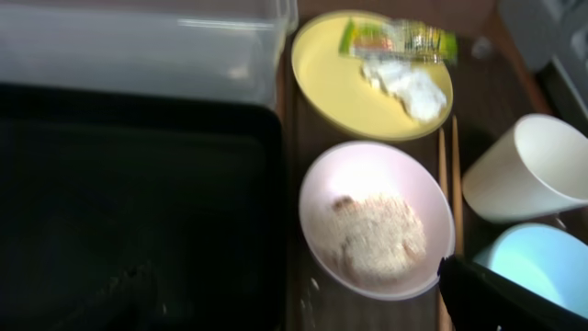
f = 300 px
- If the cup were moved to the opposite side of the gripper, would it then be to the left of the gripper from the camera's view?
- yes
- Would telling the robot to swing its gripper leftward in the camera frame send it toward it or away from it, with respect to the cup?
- away from it
